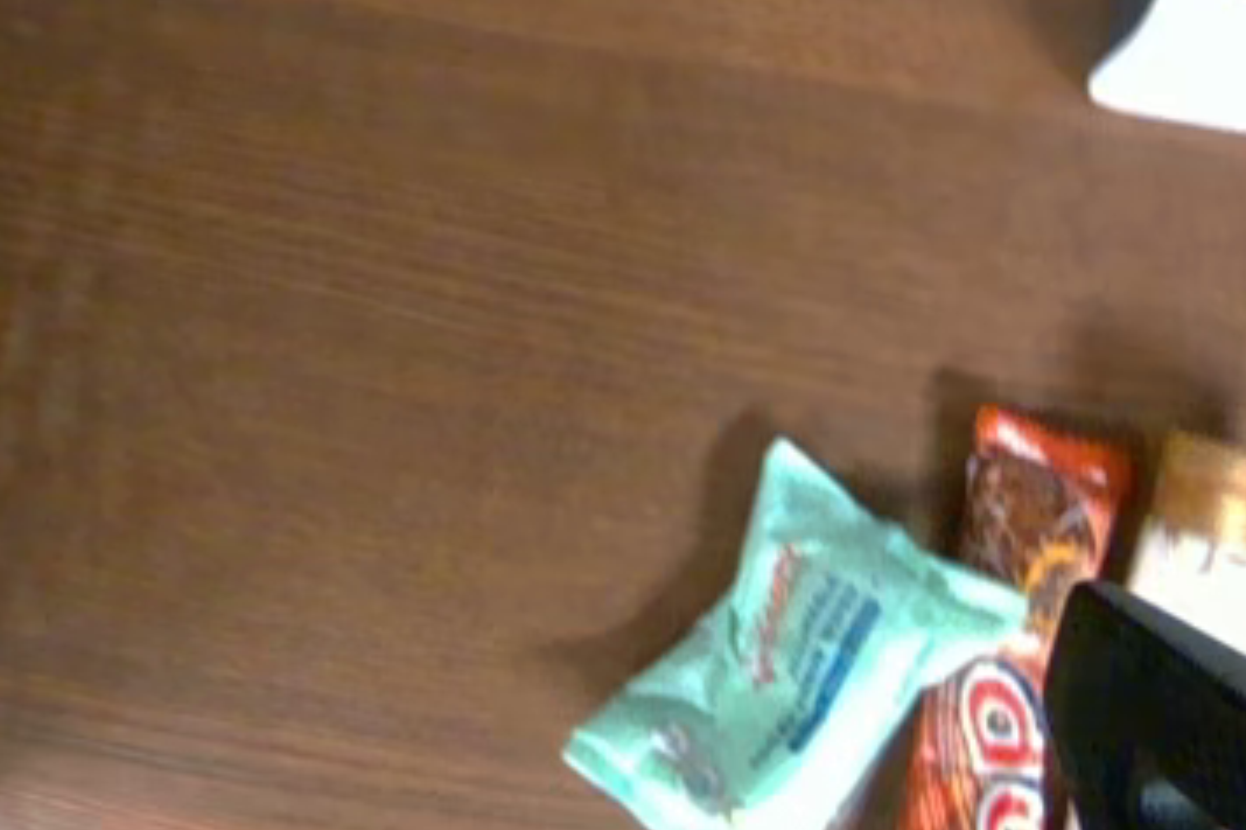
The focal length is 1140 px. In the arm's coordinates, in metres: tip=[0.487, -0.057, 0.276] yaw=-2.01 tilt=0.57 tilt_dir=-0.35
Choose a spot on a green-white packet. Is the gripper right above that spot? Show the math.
Green-white packet: at (740, 737)
Where the gripper would land: (542, 453)
Error right in the image ≈ 0.061 m
Error up in the image ≈ -0.084 m
Image right, in the arm's axes = (cos(yaw), sin(yaw)) = (cos(-2.01), sin(-2.01)) = (-0.425, -0.905)
Image up, in the arm's axes = (-sin(yaw), cos(yaw)) = (0.905, -0.425)
Move = error right × image right + error up × image up = 0.061 × (-0.425, -0.905) + (-0.084) × (0.905, -0.425) = (-0.102, -0.020) m
Goal = tip + move = (0.487, -0.057) + (-0.102, -0.020) = (0.385, -0.077) m
Distance to move = √((-0.102)² + (-0.020)²) = 0.104 m
Lined up (within 0.02 m)? 0.104 ≥ 0.02, so no
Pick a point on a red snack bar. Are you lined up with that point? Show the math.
Red snack bar: at (1048, 478)
Where the gripper would land: (542, 453)
Error right in the image ≈ 0.160 m
Error up in the image ≈ -0.005 m
Image right, in the arm's axes = (cos(yaw), sin(yaw)) = (cos(-2.01), sin(-2.01)) = (-0.425, -0.905)
Image up, in the arm's axes = (-sin(yaw), cos(yaw)) = (0.905, -0.425)
Move = error right × image right + error up × image up = 0.160 × (-0.425, -0.905) + (-0.005) × (0.905, -0.425) = (-0.073, -0.143) m
Goal = tip + move = (0.487, -0.057) + (-0.073, -0.143) = (0.414, -0.200) m
Distance to move = √((-0.073)² + (-0.143)²) = 0.161 m
Lined up (within 0.02 m)? 0.161 ≥ 0.02, so no
